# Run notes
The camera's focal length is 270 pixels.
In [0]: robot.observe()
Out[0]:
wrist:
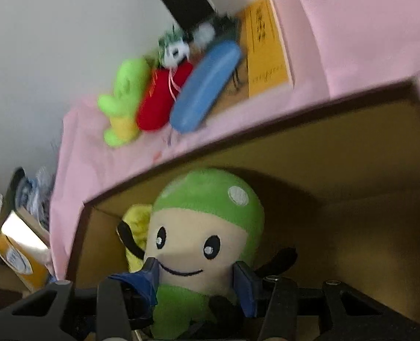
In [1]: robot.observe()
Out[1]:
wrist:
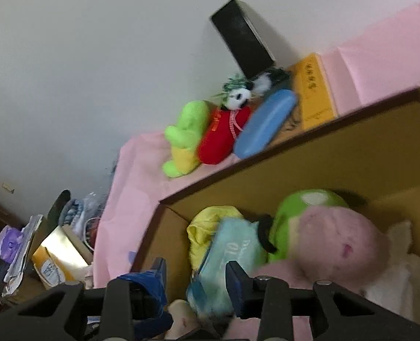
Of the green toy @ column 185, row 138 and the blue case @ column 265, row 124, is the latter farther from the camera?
No

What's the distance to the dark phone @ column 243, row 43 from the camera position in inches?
About 19.5 inches

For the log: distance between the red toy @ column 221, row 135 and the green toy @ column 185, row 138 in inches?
About 3.1 inches

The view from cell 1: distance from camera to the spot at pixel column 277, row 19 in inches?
About 19.2 inches

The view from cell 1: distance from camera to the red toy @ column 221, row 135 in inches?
About 21.3 inches

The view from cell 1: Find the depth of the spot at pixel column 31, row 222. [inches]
About 38.7 inches

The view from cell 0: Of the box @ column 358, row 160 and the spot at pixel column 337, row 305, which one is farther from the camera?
The box @ column 358, row 160

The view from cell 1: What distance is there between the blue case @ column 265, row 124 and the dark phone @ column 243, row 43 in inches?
About 7.4 inches

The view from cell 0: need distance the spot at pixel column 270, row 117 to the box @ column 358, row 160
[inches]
About 6.1 inches

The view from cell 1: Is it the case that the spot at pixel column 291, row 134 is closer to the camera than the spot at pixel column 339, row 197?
No

